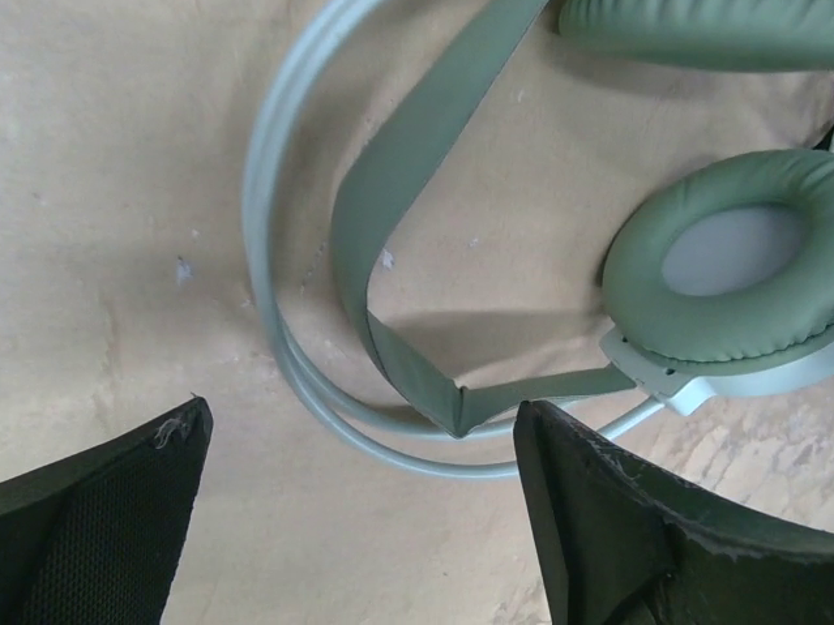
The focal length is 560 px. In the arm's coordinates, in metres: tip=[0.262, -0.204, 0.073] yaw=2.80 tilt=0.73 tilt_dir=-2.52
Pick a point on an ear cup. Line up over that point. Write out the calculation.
Ear cup: at (719, 34)
Where the gripper would land: (302, 347)
Error right in the picture ~ 0.101 m
Error up in the picture ~ 0.100 m
Picture right, in the arm's axes = (cos(yaw), sin(yaw)) = (cos(2.80), sin(2.80)) = (-0.942, 0.335)
Picture up, in the arm's axes = (-sin(yaw), cos(yaw)) = (-0.335, -0.942)
Move = error right * picture right + error up * picture up = 0.101 * (-0.942, 0.335) + 0.100 * (-0.335, -0.942) = (-0.129, -0.060) m
Goal = tip + move = (0.262, -0.204) + (-0.129, -0.060) = (0.133, -0.264) m
Length of the move = sqrt((-0.129)**2 + (-0.060)**2) = 0.142 m
Lined up before the move (within 0.02 m)? 0.142 >= 0.02, so no
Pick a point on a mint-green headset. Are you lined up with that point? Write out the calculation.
Mint-green headset: at (747, 338)
Where the gripper would land: (302, 347)
Error right in the picture ~ 0.134 m
Error up in the picture ~ 0.006 m
Picture right, in the arm's axes = (cos(yaw), sin(yaw)) = (cos(2.80), sin(2.80)) = (-0.942, 0.335)
Picture up, in the arm's axes = (-sin(yaw), cos(yaw)) = (-0.335, -0.942)
Move = error right * picture right + error up * picture up = 0.134 * (-0.942, 0.335) + 0.006 * (-0.335, -0.942) = (-0.128, 0.039) m
Goal = tip + move = (0.262, -0.204) + (-0.128, 0.039) = (0.134, -0.165) m
Length of the move = sqrt((-0.128)**2 + 0.039**2) = 0.134 m
Lined up (within 0.02 m)? 0.134 >= 0.02, so no
